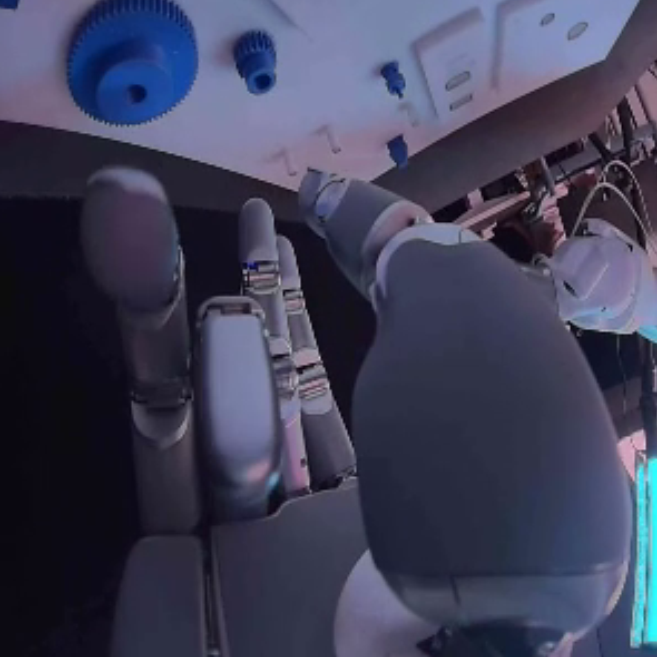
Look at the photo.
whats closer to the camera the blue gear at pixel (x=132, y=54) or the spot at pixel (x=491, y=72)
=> The blue gear at pixel (x=132, y=54).
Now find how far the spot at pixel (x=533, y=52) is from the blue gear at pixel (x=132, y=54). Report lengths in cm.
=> Approx. 29 cm.
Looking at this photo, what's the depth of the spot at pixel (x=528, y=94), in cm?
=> Approx. 27 cm.
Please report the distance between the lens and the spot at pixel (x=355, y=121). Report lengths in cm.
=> Approx. 23 cm.
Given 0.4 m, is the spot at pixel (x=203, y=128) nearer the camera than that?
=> Yes.
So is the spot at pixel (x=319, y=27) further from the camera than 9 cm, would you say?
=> Yes.
